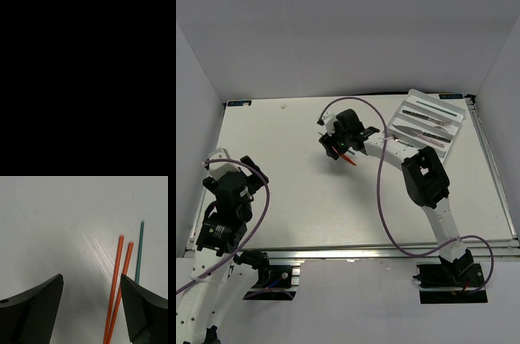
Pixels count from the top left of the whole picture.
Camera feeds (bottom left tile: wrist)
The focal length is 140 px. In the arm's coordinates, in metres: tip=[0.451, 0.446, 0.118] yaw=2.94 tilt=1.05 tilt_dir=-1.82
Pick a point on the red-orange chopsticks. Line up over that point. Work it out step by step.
Red-orange chopsticks: at (115, 279)
Spot straight below the gripper: (89, 279)
Offset right in the picture ≈ 0.043 m
Offset up in the picture ≈ 0.002 m
Picture right, in the arm's axes = (cos(yaw), sin(yaw)) = (cos(2.94), sin(2.94)) = (-0.980, 0.200)
Picture up, in the arm's axes = (-sin(yaw), cos(yaw)) = (-0.200, -0.980)
Move = offset right · picture right + offset up · picture up = 0.043 · (-0.980, 0.200) + 0.002 · (-0.200, -0.980) = (-0.043, 0.007) m
Goal = tip + move = (0.451, 0.446) + (-0.043, 0.007) = (0.408, 0.453) m
Distance to move = √((-0.043)² + 0.007²) = 0.044 m
Lined up before moving (within 0.02 m)? 0.044 ≥ 0.02, so no
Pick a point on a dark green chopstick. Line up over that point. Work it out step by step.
Dark green chopstick: at (139, 249)
Spot straight below the gripper: (89, 279)
Offset right in the picture ≈ 0.085 m
Offset up in the picture ≈ 0.052 m
Picture right, in the arm's axes = (cos(yaw), sin(yaw)) = (cos(2.94), sin(2.94)) = (-0.980, 0.200)
Picture up, in the arm's axes = (-sin(yaw), cos(yaw)) = (-0.200, -0.980)
Move = offset right · picture right + offset up · picture up = 0.085 · (-0.980, 0.200) + 0.052 · (-0.200, -0.980) = (-0.094, -0.034) m
Goal = tip + move = (0.451, 0.446) + (-0.094, -0.034) = (0.357, 0.412) m
Distance to move = √((-0.094)² + (-0.034)²) = 0.100 m
Lined up before moving (within 0.02 m)? 0.100 ≥ 0.02, so no
